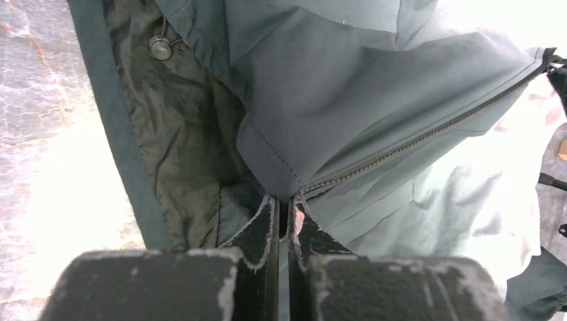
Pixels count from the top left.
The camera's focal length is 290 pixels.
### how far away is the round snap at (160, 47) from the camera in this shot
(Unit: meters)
That's 0.219m.

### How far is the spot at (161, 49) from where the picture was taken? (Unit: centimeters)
The camera is 22.0cm from the spot at (161, 49).

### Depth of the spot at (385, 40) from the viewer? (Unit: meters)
Roughly 0.261m.

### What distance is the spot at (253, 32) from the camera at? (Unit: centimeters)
Somewhere near 21.8cm.

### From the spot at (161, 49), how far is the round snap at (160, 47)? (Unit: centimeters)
That's roughly 0.2cm.

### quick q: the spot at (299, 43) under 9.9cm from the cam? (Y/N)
N

